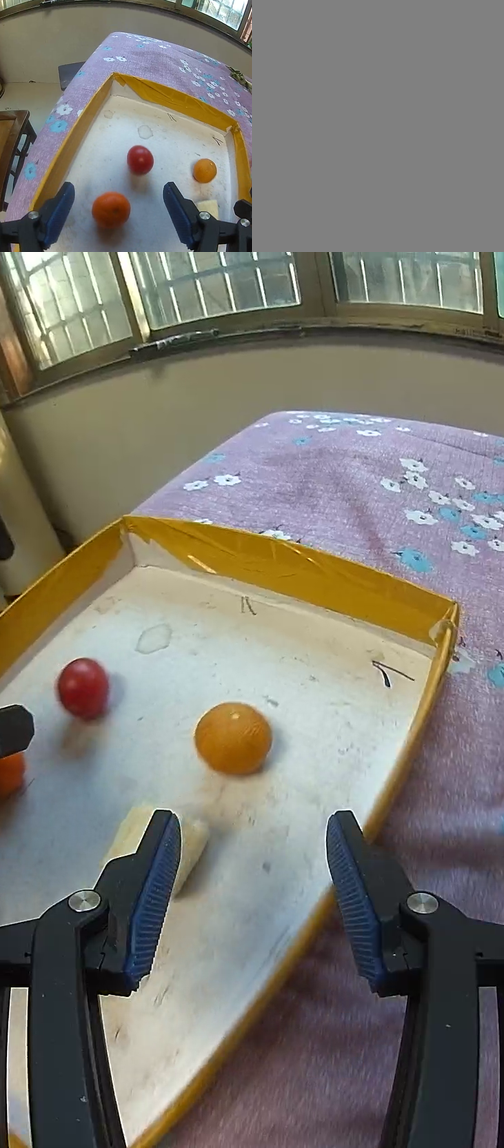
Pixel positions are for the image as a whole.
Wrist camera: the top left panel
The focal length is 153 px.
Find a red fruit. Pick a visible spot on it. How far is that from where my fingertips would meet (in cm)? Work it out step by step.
Where the fingertips would meet: at (117, 183), depth ≈ 13.1 cm
Red fruit: at (139, 159), depth ≈ 15.5 cm
Forward = object depth − fingertip depth = 15.5 − 13.1 = 2.4 cm
Right of the fingertips ≈ 2.3 cm
Down from the fingertips ≈ -1.8 cm
Distance = √(forward² + right² + down²) = √(2.4² + 2.3² + (-1.8)²) = 3.8 cm
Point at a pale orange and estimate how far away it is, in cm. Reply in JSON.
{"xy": [204, 171], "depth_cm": 16.0}
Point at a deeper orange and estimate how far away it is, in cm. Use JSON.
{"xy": [111, 210], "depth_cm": 12.0}
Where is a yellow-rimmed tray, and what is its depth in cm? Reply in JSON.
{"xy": [81, 132], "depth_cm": 16.6}
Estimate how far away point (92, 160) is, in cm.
17.4
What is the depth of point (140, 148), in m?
0.161
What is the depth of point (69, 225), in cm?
13.1
